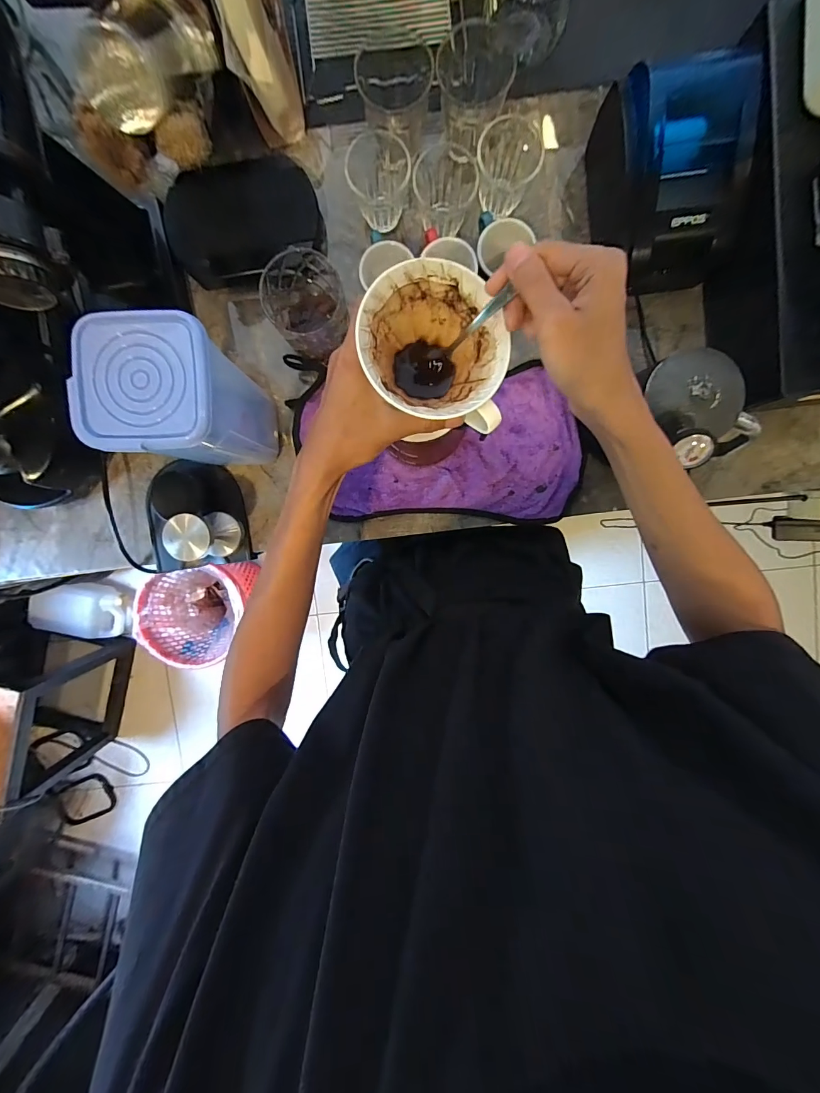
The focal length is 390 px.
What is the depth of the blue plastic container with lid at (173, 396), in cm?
39.7
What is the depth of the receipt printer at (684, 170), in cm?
40.9
